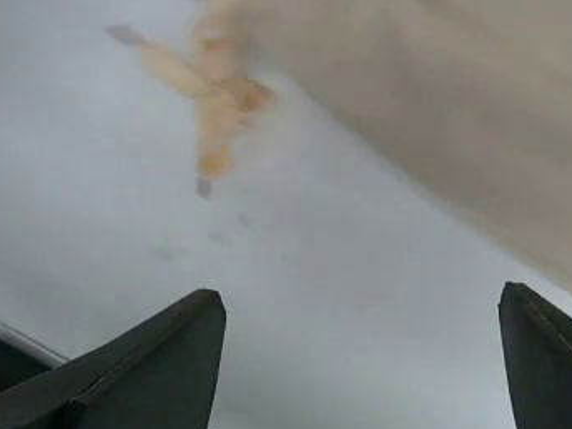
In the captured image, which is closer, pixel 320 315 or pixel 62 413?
pixel 62 413

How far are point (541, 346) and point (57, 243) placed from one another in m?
0.310

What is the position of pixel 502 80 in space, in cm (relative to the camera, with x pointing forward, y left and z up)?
(24.2, -8.3, 5.1)

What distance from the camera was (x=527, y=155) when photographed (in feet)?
0.802

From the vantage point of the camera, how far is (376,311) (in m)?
0.291

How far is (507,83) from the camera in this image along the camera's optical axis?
0.793ft

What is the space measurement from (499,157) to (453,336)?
0.266 feet

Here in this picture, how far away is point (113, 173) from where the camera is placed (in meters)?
0.341

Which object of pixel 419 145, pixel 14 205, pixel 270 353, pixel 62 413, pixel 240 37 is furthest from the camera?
pixel 14 205

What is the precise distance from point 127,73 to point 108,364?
241 mm

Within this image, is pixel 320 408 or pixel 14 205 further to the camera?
pixel 14 205

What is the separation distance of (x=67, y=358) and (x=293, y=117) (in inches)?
7.94

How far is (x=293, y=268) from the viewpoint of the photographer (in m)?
0.306

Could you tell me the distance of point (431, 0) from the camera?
24.9cm

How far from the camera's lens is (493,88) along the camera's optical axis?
0.803ft

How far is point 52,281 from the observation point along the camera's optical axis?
378mm

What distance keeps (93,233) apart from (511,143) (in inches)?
8.59

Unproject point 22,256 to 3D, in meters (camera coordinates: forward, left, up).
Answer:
(0.384, 0.143, -0.023)

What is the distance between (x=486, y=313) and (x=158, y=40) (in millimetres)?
190

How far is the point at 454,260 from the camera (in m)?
0.269

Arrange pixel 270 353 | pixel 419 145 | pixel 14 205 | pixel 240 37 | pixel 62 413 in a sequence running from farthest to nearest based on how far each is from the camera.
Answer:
1. pixel 14 205
2. pixel 270 353
3. pixel 240 37
4. pixel 419 145
5. pixel 62 413

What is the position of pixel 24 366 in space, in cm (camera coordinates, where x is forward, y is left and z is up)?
(40.1, 14.9, -8.8)

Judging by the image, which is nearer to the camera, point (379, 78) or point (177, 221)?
point (379, 78)
